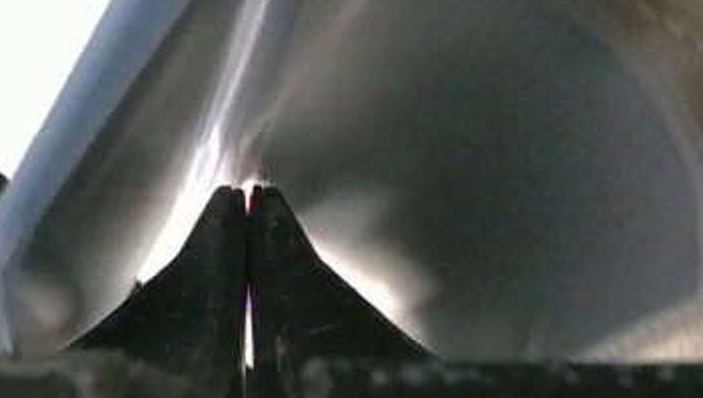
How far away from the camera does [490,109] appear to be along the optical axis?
0.108 m

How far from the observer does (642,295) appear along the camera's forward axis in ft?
0.386

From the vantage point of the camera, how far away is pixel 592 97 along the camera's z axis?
0.100 metres

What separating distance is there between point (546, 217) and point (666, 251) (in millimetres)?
15

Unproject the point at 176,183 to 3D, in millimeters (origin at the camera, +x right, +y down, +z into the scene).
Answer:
(-28, -3, 133)

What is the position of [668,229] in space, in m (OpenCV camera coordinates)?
(0.037, 0.003, 0.108)

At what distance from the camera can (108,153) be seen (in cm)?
11.3

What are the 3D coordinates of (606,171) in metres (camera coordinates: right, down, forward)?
(0.030, -0.004, 0.106)

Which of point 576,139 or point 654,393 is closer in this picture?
point 654,393

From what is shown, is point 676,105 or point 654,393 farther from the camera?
point 676,105

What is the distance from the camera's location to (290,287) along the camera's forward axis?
0.099 m

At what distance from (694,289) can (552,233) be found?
18 mm

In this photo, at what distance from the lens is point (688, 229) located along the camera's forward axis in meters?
0.106

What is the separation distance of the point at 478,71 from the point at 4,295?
0.061 m

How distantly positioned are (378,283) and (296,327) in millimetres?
57

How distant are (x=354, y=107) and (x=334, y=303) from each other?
0.111 ft

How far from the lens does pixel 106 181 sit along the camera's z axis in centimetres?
11.5

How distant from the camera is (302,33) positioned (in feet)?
0.372

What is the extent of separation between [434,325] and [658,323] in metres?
0.036

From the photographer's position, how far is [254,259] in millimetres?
110
